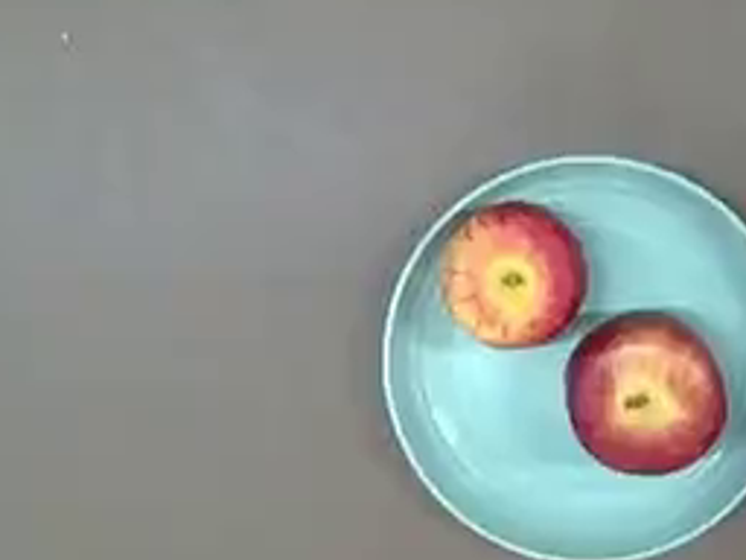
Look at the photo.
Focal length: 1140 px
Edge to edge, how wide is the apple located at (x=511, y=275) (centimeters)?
6.3 centimeters.
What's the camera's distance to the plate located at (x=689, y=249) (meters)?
0.552 meters.
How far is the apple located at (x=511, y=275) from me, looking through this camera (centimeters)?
50.9 centimeters.
